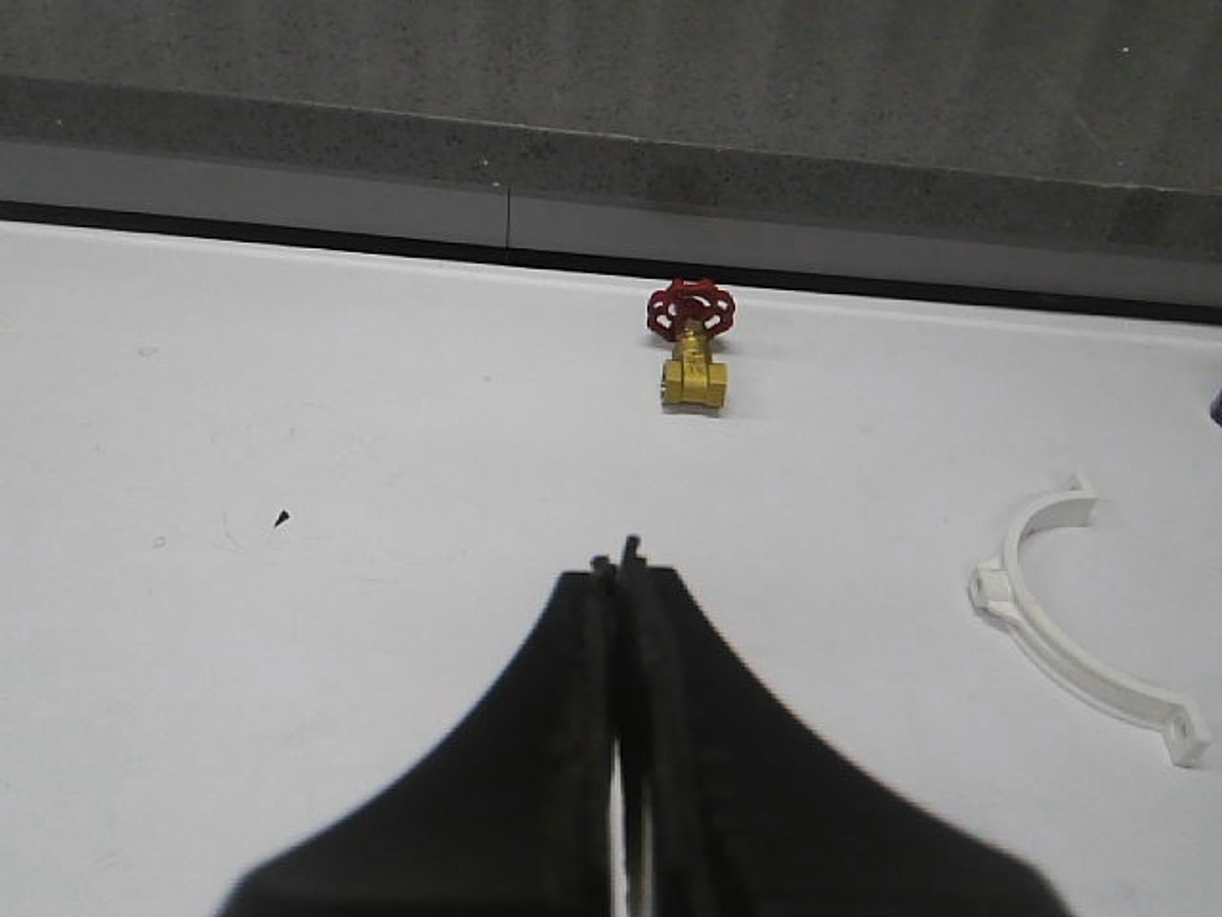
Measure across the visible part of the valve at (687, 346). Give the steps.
True span ≈ 7.1 cm
Edges: (683, 401), (693, 281)
Span in pixels = √((693 − 683)² + (401 − 281)²) = 120 px
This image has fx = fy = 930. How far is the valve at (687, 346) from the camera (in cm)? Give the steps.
Depth = focal length × true span / span in pixels = 930 × 7.1 / 120 = 55.0 cm
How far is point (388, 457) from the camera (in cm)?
47.2
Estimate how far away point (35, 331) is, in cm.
51.7
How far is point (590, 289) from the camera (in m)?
0.602
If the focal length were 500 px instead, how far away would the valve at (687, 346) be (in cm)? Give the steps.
Depth = focal length × true span / span in pixels = 500 × 7.1 / 120 = 29.6 cm
